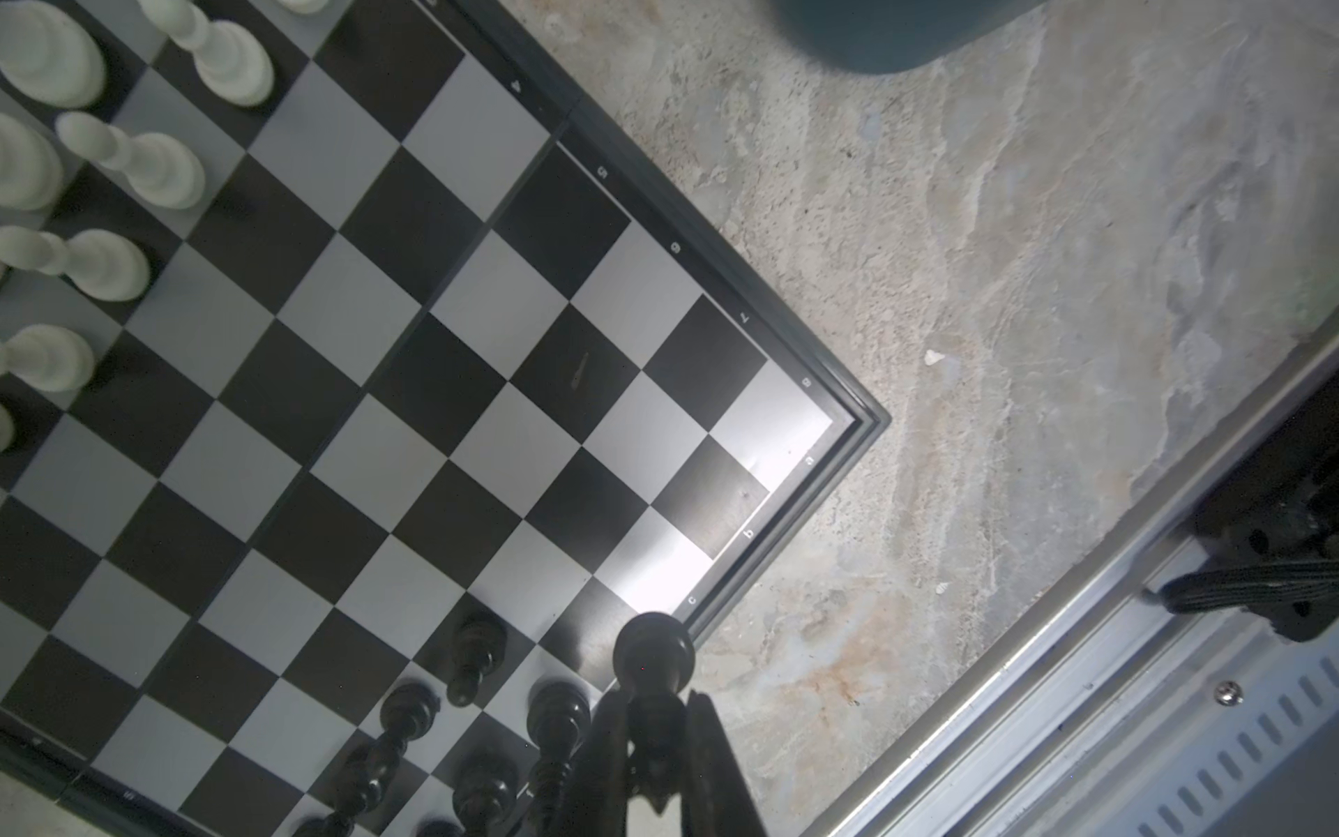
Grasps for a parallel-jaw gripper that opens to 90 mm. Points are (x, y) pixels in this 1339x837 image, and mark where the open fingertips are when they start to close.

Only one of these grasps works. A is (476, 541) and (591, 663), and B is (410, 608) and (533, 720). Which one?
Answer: B

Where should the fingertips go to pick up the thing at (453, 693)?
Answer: [[451, 735], [495, 573]]

